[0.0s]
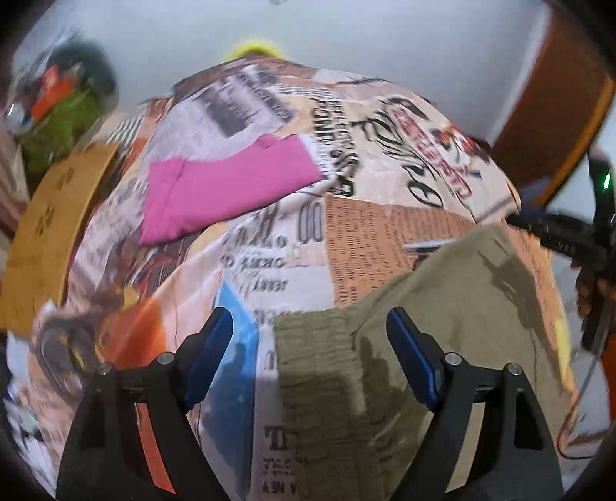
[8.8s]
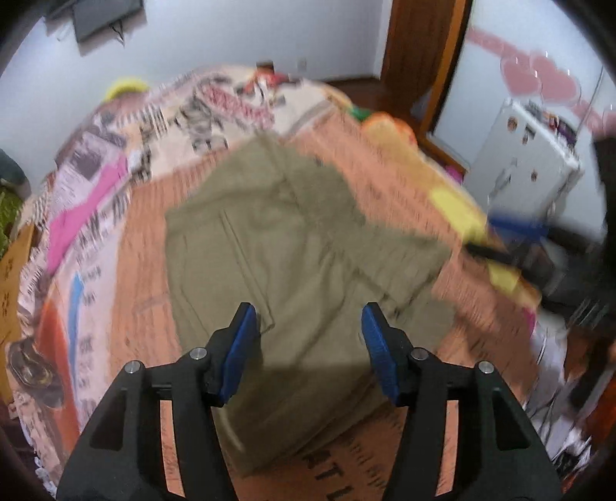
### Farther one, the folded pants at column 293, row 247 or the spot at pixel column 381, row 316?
Looks like the folded pants at column 293, row 247.

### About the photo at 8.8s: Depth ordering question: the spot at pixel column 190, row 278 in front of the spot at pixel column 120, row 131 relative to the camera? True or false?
true

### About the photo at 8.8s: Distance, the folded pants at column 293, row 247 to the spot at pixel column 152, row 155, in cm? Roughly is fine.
The distance is about 34 cm.

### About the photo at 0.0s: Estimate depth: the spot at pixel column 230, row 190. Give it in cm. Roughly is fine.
28 cm.

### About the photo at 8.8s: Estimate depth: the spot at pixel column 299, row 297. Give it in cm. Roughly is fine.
15 cm.

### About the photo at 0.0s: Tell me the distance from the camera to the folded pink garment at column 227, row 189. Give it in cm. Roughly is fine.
Its depth is about 28 cm.

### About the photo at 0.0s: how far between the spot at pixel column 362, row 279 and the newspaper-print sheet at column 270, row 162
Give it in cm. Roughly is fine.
approx 20 cm

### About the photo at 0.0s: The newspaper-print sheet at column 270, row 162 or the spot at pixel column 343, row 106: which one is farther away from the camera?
The spot at pixel column 343, row 106 is further away.

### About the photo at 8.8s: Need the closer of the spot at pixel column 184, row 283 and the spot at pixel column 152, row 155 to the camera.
The spot at pixel column 184, row 283, by the look of it.

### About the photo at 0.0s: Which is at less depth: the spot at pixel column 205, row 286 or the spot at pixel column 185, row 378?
That would be the spot at pixel column 185, row 378.

